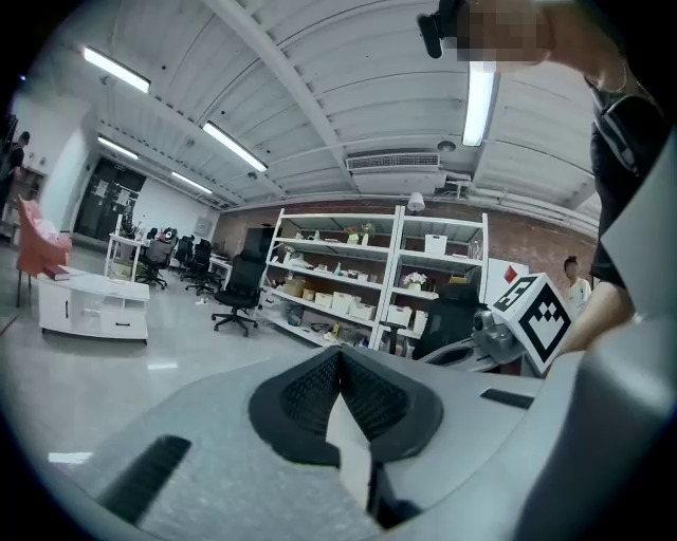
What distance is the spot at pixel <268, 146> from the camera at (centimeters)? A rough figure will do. about 223 centimeters
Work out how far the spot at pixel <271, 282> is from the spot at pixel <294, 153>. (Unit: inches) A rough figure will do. about 91 inches
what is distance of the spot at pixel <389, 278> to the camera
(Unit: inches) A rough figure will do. about 67 inches
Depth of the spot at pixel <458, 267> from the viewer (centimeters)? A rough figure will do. about 168 centimeters
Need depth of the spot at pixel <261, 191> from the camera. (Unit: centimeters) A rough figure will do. about 401 centimeters
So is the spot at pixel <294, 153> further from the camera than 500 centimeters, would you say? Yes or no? no
